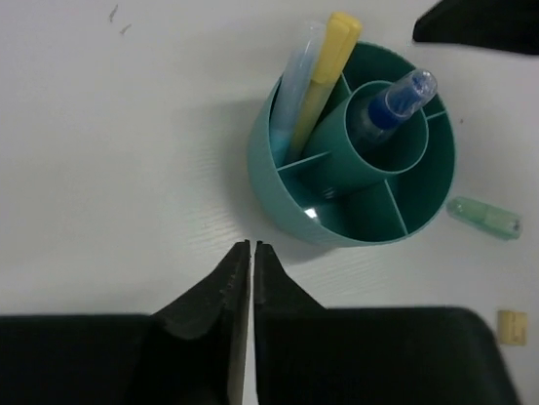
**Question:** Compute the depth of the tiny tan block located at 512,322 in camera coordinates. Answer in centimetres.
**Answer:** 37.4 centimetres.

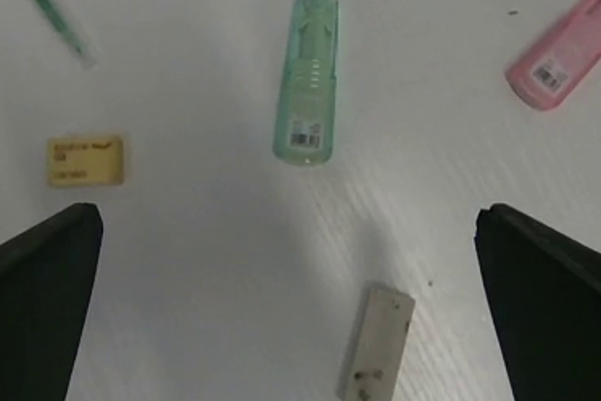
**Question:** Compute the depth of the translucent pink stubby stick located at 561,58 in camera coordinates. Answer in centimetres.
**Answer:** 29.6 centimetres.

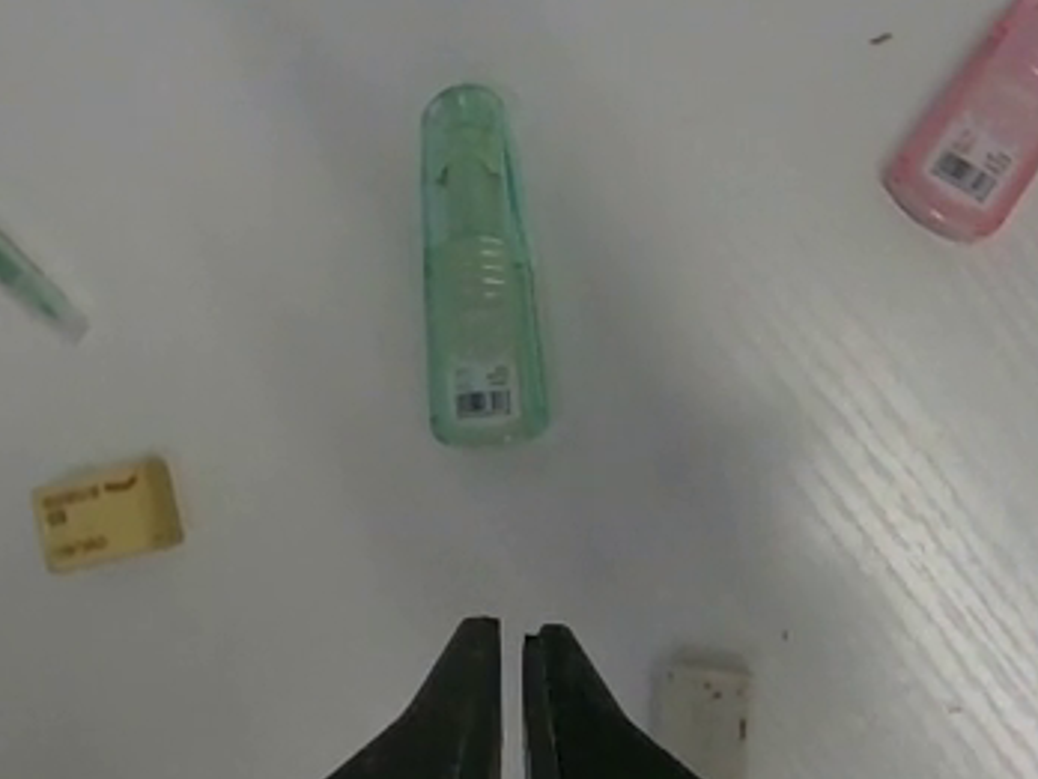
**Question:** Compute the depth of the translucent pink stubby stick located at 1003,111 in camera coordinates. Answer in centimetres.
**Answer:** 24.9 centimetres.

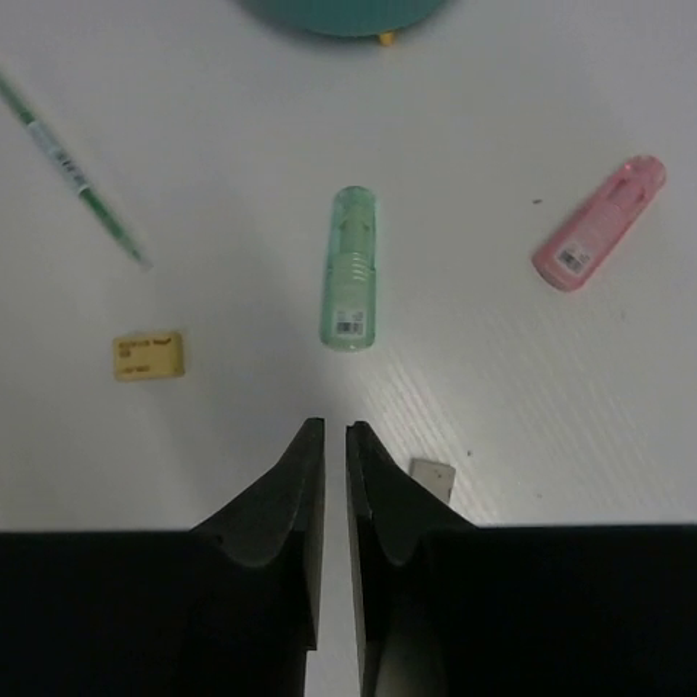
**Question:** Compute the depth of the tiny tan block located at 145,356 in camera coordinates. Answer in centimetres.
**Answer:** 28.5 centimetres.

